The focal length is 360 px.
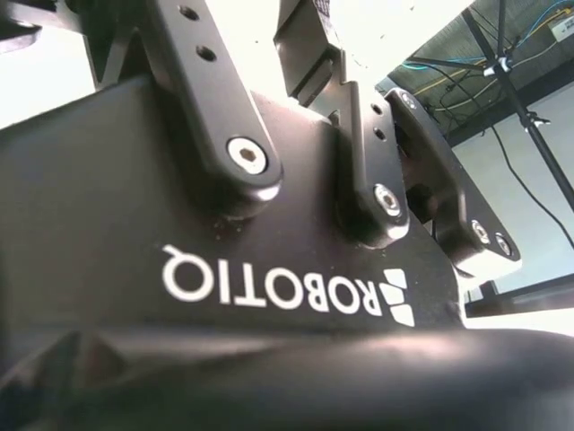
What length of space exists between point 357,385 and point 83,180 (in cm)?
6.7

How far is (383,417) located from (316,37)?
0.159 m

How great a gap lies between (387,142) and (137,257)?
0.090 metres

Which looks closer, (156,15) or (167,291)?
(167,291)

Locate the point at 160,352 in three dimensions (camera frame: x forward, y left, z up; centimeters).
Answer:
(6.2, 2.2, -2.4)

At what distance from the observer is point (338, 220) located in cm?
10.3

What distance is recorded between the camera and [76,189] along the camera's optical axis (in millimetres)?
70

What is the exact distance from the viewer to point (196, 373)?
0.204ft

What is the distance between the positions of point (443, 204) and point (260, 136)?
9.0cm

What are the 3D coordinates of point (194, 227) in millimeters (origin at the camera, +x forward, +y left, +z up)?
(78, 20, -3)

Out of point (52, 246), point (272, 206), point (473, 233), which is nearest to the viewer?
point (52, 246)

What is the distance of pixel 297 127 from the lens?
4.53 inches

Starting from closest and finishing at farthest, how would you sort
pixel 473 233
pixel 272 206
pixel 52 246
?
pixel 52 246 < pixel 272 206 < pixel 473 233

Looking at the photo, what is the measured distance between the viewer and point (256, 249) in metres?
0.084

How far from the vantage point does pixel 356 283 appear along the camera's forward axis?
9.4cm

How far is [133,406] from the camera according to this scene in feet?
0.184

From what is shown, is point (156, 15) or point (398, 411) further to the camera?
point (156, 15)

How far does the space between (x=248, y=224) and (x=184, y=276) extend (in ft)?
0.068

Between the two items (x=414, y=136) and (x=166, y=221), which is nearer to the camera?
(x=166, y=221)

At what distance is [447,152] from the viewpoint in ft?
0.502

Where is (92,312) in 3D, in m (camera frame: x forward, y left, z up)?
(0.060, 0.033, -0.017)

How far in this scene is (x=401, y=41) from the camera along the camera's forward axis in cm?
54.3

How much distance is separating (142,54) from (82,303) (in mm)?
75
